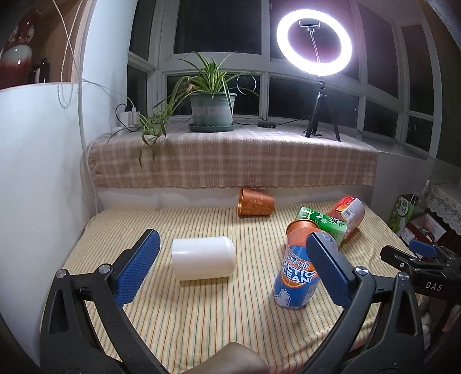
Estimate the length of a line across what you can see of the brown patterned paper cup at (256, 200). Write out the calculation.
Actual size ≈ 6.3 cm
Edges: (256, 190), (256, 216)
Apparent size = 216 - 190 = 26 px
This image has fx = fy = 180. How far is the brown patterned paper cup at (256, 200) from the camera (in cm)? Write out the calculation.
Depth = focal length · actual size / apparent size = 180 · 6.3 / 26 = 43.6 cm
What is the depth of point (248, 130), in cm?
53.9
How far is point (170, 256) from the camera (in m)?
0.310
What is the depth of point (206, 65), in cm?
43.6
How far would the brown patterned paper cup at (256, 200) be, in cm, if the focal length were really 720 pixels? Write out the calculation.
Depth = focal length · actual size / apparent size = 720 · 6.3 / 26 = 174.5 cm
